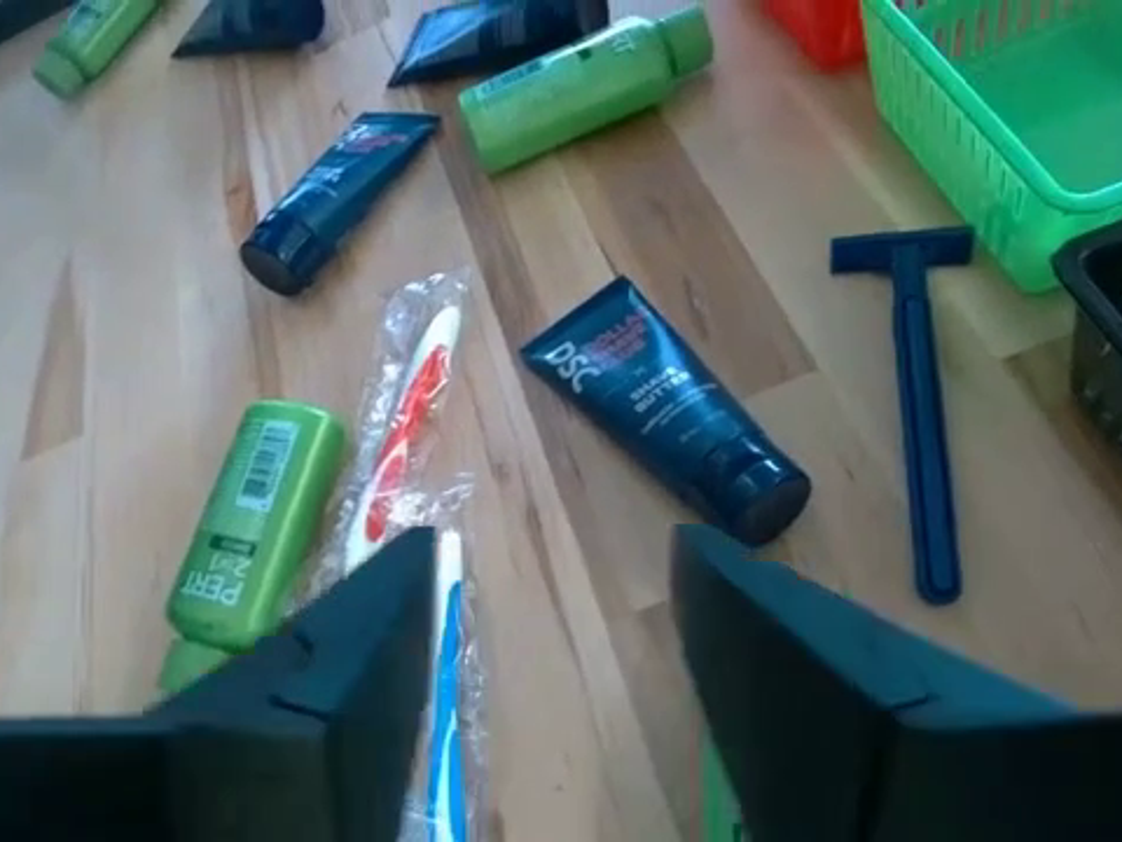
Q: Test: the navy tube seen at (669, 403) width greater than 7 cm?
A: No
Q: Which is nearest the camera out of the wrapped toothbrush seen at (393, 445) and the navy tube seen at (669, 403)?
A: navy tube
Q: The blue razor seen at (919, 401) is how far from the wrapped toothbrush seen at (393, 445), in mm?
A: 155
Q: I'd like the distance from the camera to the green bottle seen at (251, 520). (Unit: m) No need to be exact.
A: 0.24
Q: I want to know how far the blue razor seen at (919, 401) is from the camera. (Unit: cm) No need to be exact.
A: 20
